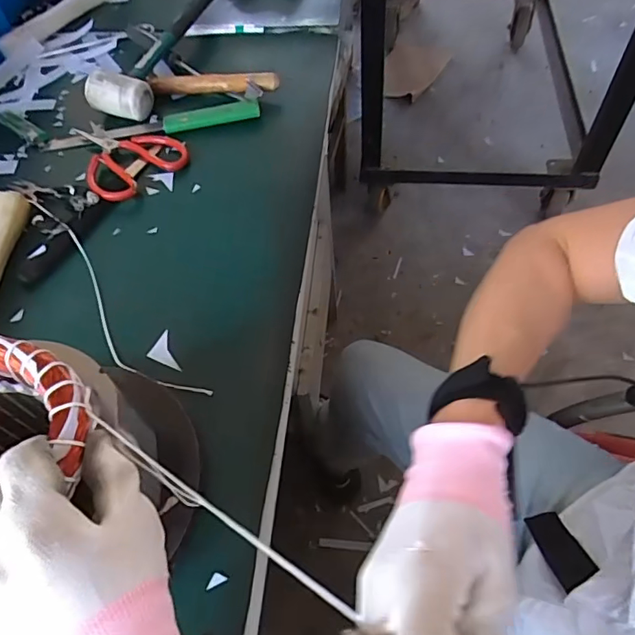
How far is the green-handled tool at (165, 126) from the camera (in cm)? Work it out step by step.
Opposite edges: (42, 149), (259, 107)
Physical span across the view ~ 27.3 cm
Apparent span = sqrt((259 - 42)**2 + (149 - 107)**2) = 221 px
Focal length ~ 500 px
Depth = focal length * physical span / apparent span = 500 * 27.3 / 221 = 61.8 cm
